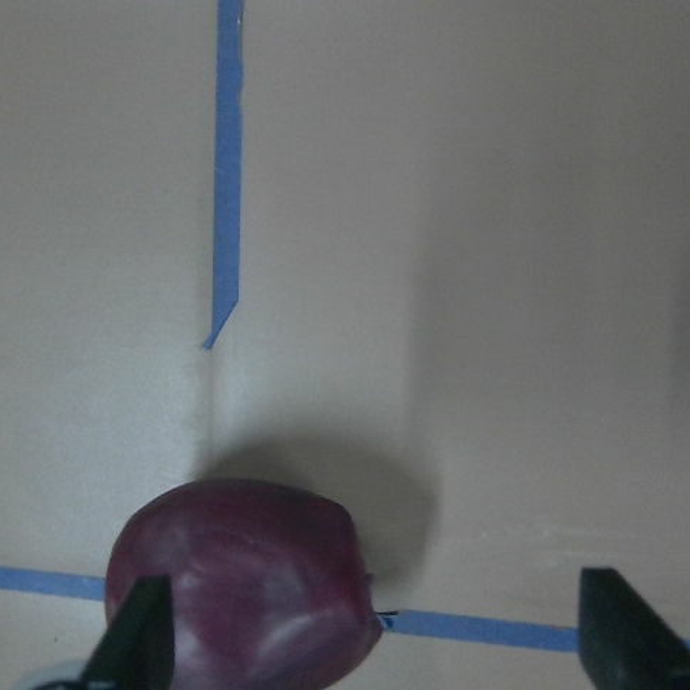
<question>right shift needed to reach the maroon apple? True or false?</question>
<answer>false</answer>
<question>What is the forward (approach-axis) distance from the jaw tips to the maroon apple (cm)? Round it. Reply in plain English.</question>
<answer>Looks like 4 centimeters.</answer>
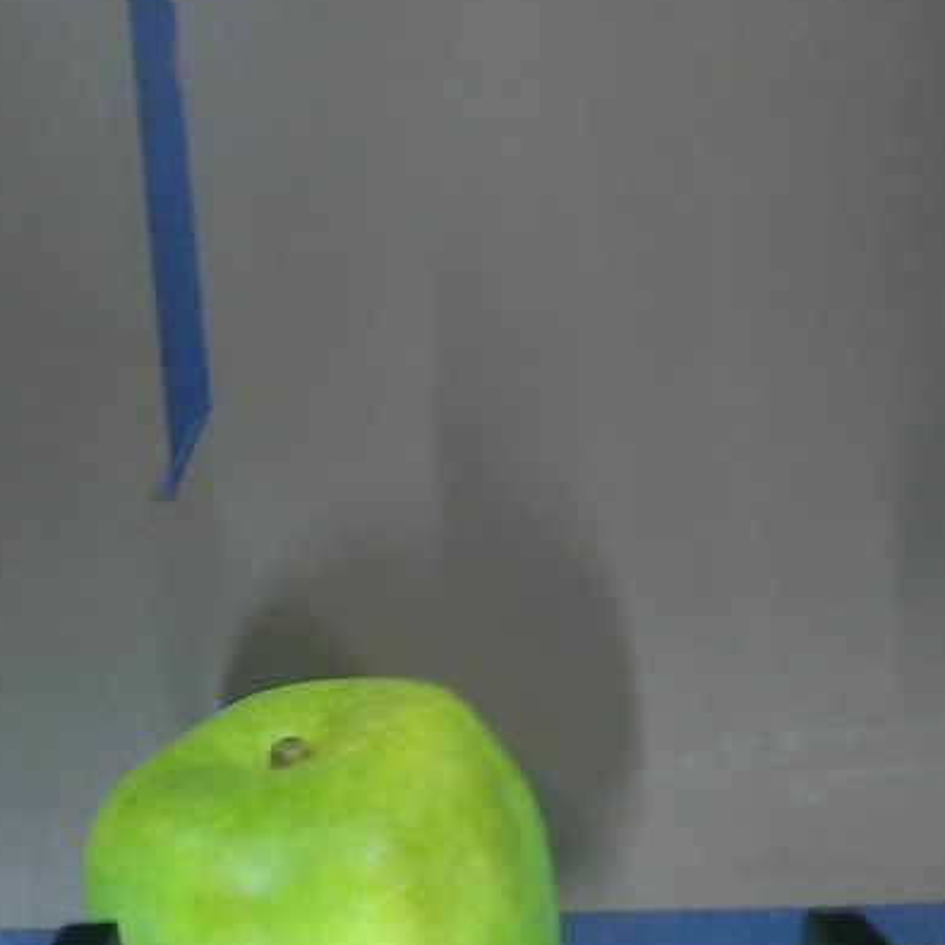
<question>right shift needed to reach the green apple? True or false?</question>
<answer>false</answer>
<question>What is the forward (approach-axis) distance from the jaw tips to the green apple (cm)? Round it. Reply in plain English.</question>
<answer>Looks like 2 centimeters.</answer>
